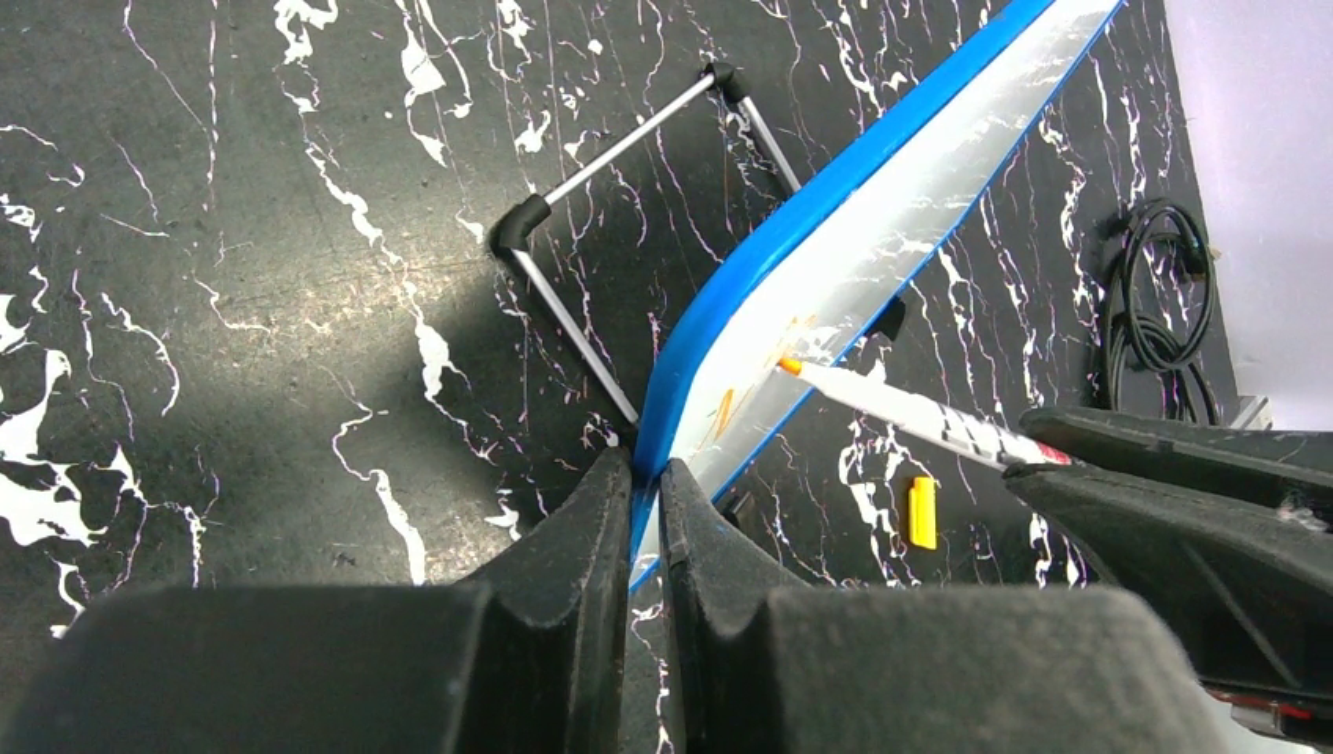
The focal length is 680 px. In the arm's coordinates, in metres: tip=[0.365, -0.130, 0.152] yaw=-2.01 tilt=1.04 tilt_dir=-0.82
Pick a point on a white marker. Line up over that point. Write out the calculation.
White marker: pixel (923, 417)
Going straight down, the gripper lands at: (459, 442)
Error right in the image ≈ 0.068 m
Error up in the image ≈ 0.011 m
Image right, in the arm's axes = (cos(yaw), sin(yaw)) = (cos(-2.01), sin(-2.01)) = (-0.425, -0.905)
Image up, in the arm's axes = (-sin(yaw), cos(yaw)) = (0.905, -0.425)
Move = error right × image right + error up × image up = 0.068 × (-0.425, -0.905) + 0.011 × (0.905, -0.425) = (-0.019, -0.066) m
New position = tip + move = (0.365, -0.130) + (-0.019, -0.066) = (0.346, -0.196) m
Length of the move = √((-0.019)² + (-0.066)²) = 0.069 m
Lined up before the move (within 0.02 m)? 0.069 ≥ 0.02, so no
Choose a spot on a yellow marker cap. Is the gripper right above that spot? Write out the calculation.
Yellow marker cap: pixel (923, 486)
Going straight down, the gripper lands at: (459, 442)
Error right in the image ≈ 0.274 m
Error up in the image ≈ -0.030 m
Image right, in the arm's axes = (cos(yaw), sin(yaw)) = (cos(-2.01), sin(-2.01)) = (-0.425, -0.905)
Image up, in the arm's axes = (-sin(yaw), cos(yaw)) = (0.905, -0.425)
Move = error right × image right + error up × image up = 0.274 × (-0.425, -0.905) + (-0.030) × (0.905, -0.425) = (-0.144, -0.235) m
New position = tip + move = (0.365, -0.130) + (-0.144, -0.235) = (0.221, -0.365) m
Length of the move = √((-0.144)² + (-0.235)²) = 0.276 m
Lined up (within 0.02 m)? 0.276 ≥ 0.02, so no
